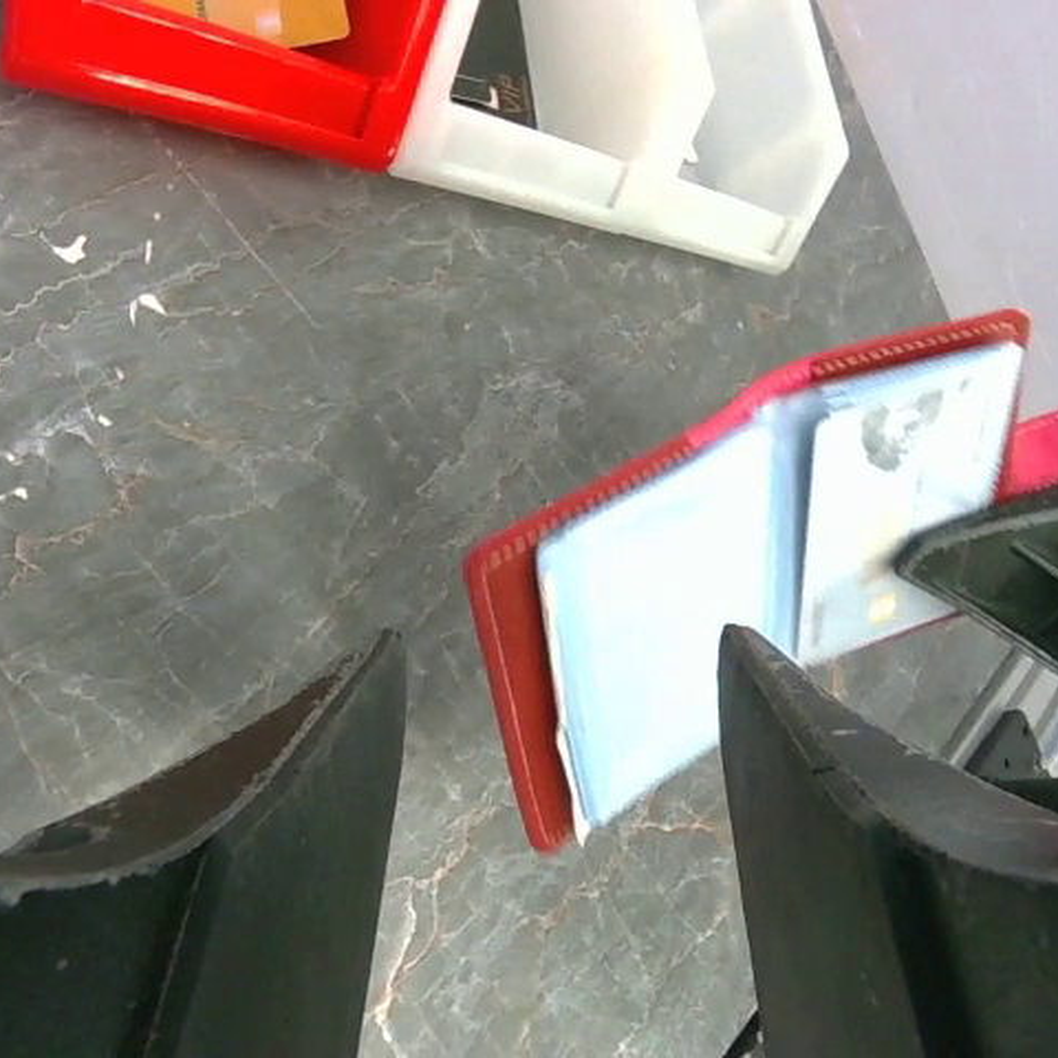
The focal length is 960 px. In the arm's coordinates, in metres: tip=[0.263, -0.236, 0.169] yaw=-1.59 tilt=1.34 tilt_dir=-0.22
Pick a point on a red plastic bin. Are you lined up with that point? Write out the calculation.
Red plastic bin: pixel (120, 54)
Going straight down, the gripper lands at: (192, 769)
Error right in the picture ≈ -0.064 m
Error up in the picture ≈ 0.182 m
Picture right, in the arm's axes = (cos(yaw), sin(yaw)) = (cos(-1.59), sin(-1.59)) = (-0.019, -1.000)
Picture up, in the arm's axes = (-sin(yaw), cos(yaw)) = (1.000, -0.019)
Move = error right * picture right + error up * picture up = -0.064 * (-0.019, -1.000) + 0.182 * (1.000, -0.019) = (0.183, 0.061) m
Goal = tip + move = (0.263, -0.236) + (0.183, 0.061) = (0.446, -0.175) m
Distance to move = sqrt(0.183^2 + 0.061^2) = 0.193 m
Lined up (within 0.02 m)? 0.193 >= 0.02, so no
